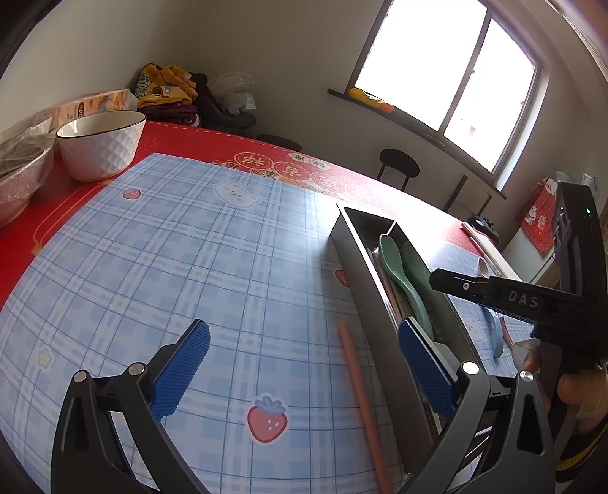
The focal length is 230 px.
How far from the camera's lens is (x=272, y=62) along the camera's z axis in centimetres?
87.7

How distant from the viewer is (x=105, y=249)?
155 millimetres

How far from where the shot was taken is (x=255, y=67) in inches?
34.85

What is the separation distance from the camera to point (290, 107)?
3.385 feet

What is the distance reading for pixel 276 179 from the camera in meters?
0.36

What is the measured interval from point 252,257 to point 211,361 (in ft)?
0.35

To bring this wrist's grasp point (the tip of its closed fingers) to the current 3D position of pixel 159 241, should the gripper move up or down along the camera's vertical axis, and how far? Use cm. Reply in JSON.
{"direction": "up", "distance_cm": 4.6}

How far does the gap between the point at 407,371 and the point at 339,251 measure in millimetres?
154

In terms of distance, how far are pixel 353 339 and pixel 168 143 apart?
17.62 inches

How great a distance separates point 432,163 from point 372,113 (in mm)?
498

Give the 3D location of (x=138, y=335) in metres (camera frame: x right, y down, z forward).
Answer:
(-0.110, 0.055, 0.121)

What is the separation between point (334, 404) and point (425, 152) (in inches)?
57.01

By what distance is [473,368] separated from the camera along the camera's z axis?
0.06 m

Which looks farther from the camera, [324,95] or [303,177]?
[324,95]

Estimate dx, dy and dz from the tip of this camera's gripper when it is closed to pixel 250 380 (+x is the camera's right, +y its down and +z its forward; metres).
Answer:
(-0.032, 0.046, 0.000)

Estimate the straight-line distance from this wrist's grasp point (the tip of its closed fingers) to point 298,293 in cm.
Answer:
7.1

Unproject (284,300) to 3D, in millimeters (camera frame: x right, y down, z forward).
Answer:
(-14, 40, 190)

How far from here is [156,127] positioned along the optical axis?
41.3 cm

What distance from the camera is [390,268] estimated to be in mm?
248

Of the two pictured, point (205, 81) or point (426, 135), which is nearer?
point (205, 81)

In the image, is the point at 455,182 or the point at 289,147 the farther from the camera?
the point at 455,182

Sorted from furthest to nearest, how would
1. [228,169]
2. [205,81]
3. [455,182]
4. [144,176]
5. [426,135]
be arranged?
1. [455,182]
2. [426,135]
3. [205,81]
4. [228,169]
5. [144,176]

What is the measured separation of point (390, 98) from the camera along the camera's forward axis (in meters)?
1.10

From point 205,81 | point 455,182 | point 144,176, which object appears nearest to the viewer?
point 144,176

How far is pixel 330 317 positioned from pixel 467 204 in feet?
5.66

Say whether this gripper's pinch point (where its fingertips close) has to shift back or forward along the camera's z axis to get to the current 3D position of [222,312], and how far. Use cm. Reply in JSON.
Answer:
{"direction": "forward", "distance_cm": 3.1}

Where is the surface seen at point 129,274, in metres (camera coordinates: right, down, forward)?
(-0.139, 0.018, 0.151)
